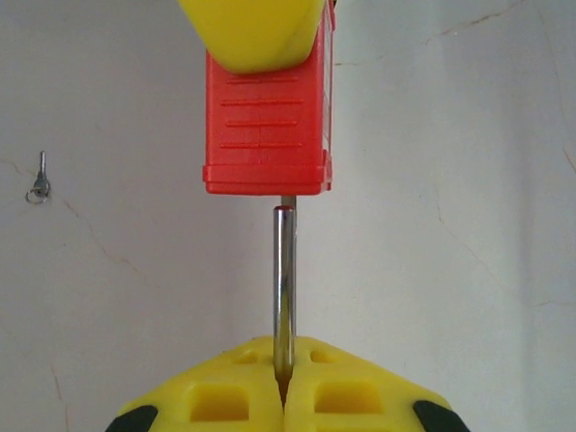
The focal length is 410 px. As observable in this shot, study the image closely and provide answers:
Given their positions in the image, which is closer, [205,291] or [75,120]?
[205,291]

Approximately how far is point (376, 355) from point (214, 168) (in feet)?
0.636

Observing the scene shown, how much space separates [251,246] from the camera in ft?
0.819

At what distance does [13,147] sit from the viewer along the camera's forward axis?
305mm

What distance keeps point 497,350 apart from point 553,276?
0.153ft

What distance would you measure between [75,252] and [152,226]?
7.0 cm

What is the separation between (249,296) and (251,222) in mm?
46

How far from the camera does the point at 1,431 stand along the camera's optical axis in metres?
0.319

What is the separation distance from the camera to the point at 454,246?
21.6 centimetres

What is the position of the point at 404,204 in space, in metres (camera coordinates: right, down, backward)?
(0.063, -0.006, -0.222)

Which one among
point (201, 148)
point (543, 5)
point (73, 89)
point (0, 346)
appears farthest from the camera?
point (0, 346)

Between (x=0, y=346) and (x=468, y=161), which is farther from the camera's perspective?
(x=0, y=346)

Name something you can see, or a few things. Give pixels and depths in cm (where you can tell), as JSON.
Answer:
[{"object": "ring", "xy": [39, 183]}, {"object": "red plastic safety padlock", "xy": [268, 117], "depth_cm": 6.5}]

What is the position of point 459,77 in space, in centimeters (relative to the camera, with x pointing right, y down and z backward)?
(8.9, -7.2, -21.1)

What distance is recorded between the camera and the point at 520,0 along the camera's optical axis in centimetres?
20.2

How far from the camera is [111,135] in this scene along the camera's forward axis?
278mm

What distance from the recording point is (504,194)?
208 mm

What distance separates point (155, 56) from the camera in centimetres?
26.5
